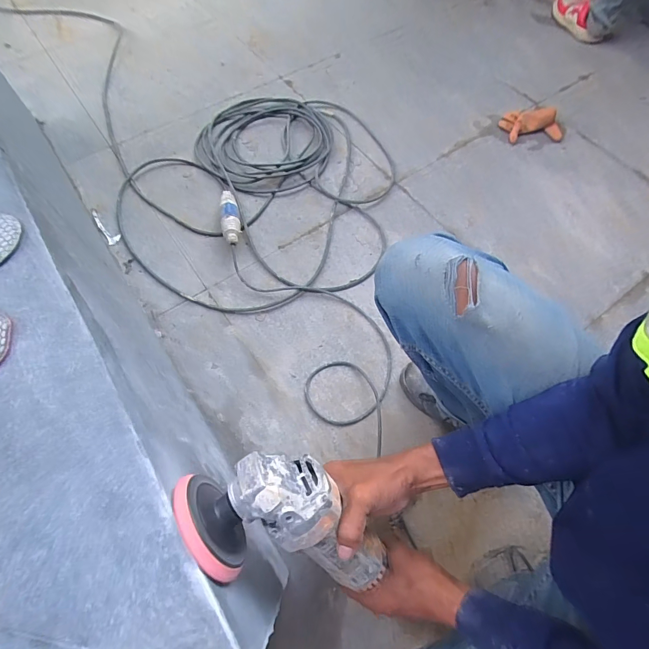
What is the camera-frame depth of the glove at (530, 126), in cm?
109.8
